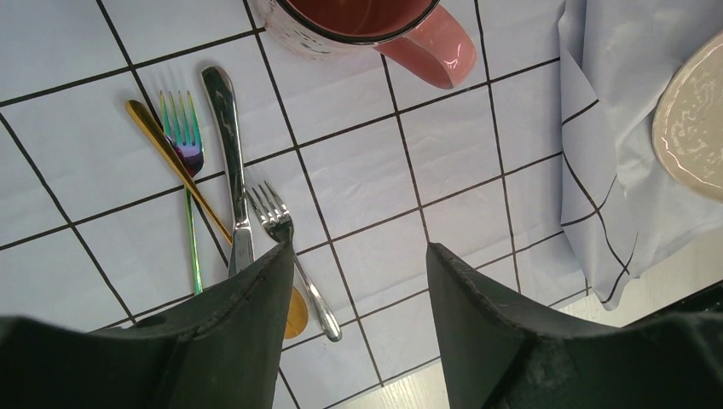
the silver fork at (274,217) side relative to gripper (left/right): left
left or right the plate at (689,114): right
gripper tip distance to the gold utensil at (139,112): 18.7 centimeters
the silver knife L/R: left
